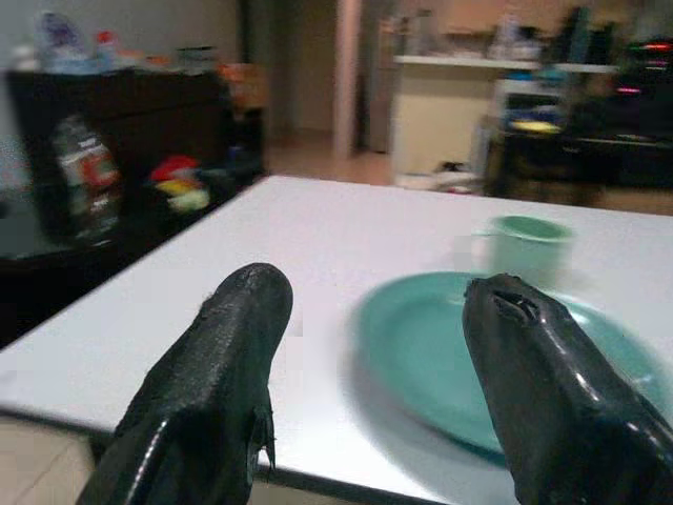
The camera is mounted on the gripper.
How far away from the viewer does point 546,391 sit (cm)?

6.5 centimeters

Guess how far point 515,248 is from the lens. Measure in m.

0.421 meters

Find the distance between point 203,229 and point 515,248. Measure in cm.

39.4 centimeters

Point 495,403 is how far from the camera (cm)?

8.0 centimeters

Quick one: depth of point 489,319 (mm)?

84 millimeters

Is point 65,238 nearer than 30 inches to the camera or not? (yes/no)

no

